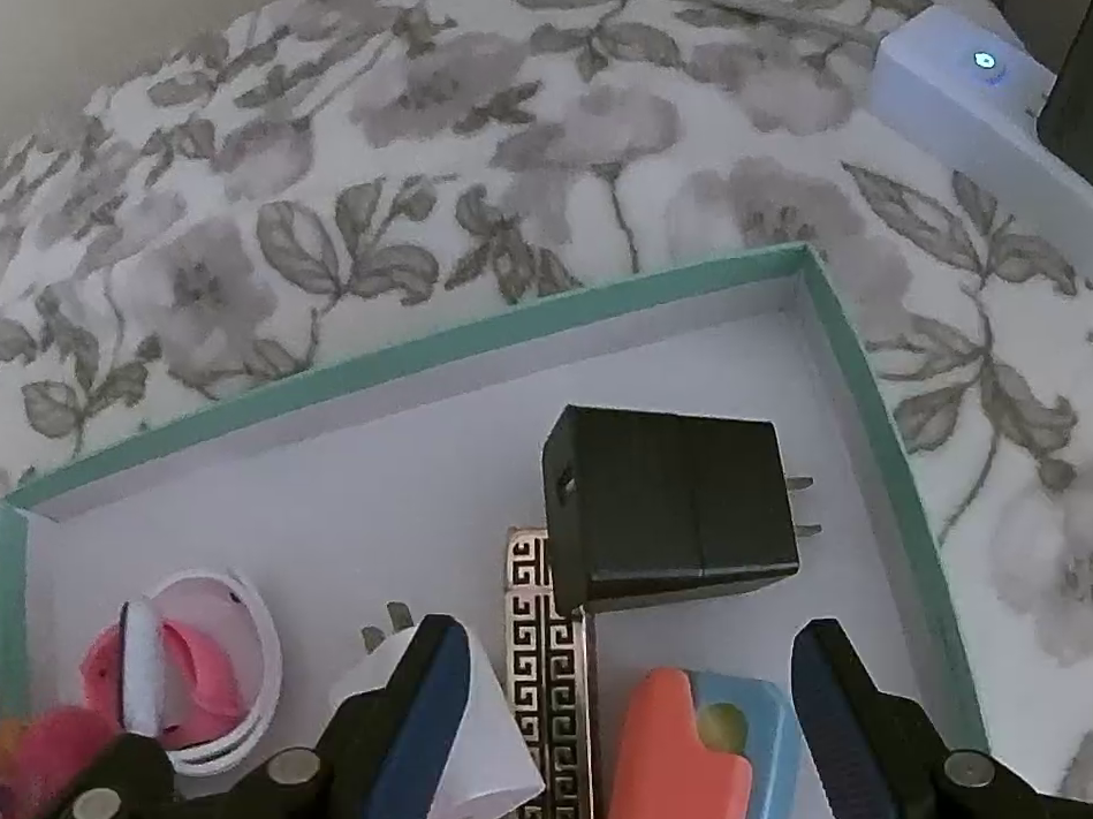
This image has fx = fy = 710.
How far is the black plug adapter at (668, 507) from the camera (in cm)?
15.4
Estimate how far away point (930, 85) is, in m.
0.198
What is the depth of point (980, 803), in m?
0.061
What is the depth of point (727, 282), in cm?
18.5
